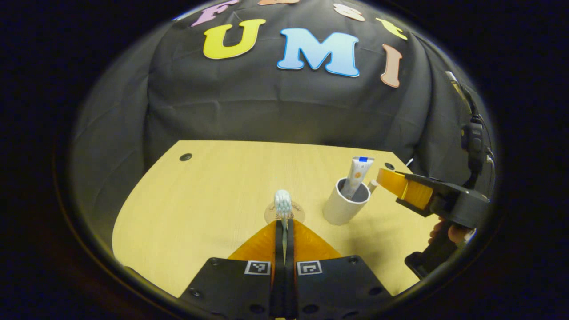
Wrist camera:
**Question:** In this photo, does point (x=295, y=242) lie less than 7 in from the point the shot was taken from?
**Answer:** Yes

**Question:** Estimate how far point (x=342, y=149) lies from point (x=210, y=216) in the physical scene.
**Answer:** Around 25.8 in

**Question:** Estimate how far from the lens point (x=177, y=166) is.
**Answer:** Around 17.6 in

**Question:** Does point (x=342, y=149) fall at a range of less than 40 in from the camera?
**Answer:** Yes

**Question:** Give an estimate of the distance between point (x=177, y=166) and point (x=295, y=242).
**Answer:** Around 22.0 in

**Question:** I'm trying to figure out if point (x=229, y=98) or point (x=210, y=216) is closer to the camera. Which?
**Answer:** Point (x=210, y=216)

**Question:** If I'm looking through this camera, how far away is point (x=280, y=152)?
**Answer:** Around 23.7 in

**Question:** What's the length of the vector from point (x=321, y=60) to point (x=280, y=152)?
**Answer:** Around 21.9 in

